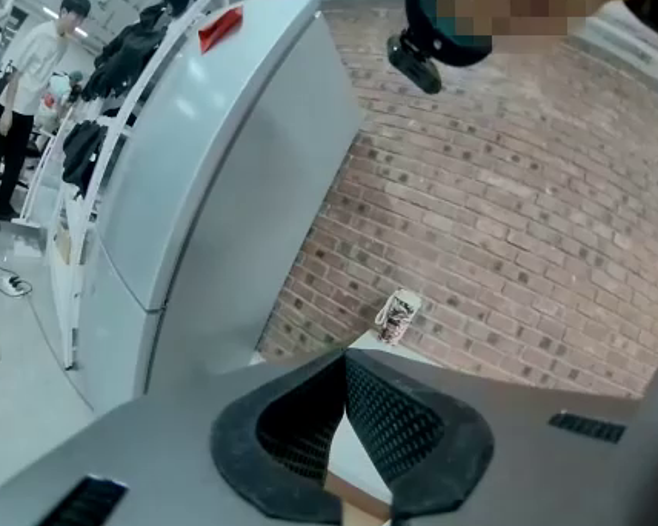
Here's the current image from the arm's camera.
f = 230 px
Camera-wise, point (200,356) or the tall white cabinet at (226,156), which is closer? The tall white cabinet at (226,156), by the look of it.
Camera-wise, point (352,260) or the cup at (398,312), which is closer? The cup at (398,312), by the look of it.
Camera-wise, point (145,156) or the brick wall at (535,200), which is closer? Point (145,156), by the look of it.
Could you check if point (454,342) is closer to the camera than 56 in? yes
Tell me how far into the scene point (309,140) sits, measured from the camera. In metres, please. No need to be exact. I'd say 0.63 m.
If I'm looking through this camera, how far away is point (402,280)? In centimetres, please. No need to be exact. The depth is 81 cm.
